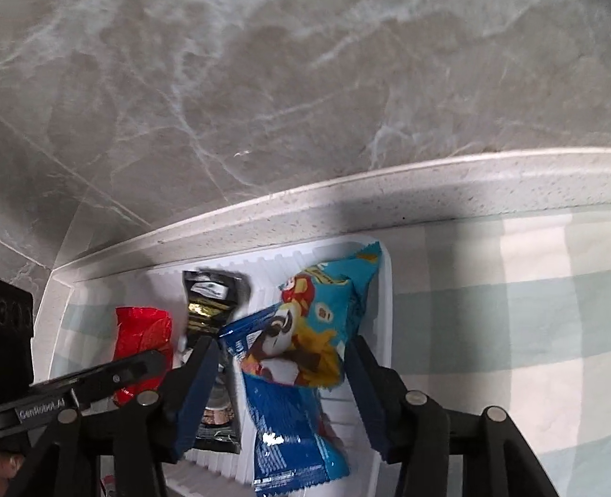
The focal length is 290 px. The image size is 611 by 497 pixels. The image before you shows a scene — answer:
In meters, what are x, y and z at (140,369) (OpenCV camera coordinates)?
(-0.112, 0.081, 0.160)

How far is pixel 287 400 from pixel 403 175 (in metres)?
0.150

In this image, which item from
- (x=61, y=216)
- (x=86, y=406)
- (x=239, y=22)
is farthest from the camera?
(x=61, y=216)

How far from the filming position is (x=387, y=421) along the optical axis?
0.224 ft

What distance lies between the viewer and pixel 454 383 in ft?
0.458

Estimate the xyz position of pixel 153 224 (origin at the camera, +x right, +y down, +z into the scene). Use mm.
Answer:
(-145, -25, 248)

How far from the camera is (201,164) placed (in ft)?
0.574

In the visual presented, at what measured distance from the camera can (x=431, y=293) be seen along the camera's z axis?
0.173m

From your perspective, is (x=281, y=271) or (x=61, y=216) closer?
(x=281, y=271)

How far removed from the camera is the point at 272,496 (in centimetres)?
13.1

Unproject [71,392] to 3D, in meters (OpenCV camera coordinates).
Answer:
(-0.132, 0.081, 0.108)

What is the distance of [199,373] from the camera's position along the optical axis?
87mm

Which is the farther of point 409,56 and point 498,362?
point 498,362

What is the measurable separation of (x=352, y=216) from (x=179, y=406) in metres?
0.148

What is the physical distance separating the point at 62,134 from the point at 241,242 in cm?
17.0

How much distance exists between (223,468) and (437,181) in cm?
24.9

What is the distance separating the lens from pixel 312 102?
0.426ft

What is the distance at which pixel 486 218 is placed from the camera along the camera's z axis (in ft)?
0.521

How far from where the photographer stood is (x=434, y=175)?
15.0cm

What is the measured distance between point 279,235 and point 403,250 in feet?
0.296

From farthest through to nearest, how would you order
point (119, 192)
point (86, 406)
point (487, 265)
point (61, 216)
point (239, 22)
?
point (61, 216), point (119, 192), point (487, 265), point (86, 406), point (239, 22)

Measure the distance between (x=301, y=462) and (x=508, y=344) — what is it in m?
0.144

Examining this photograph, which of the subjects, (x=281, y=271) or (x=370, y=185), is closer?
(x=370, y=185)
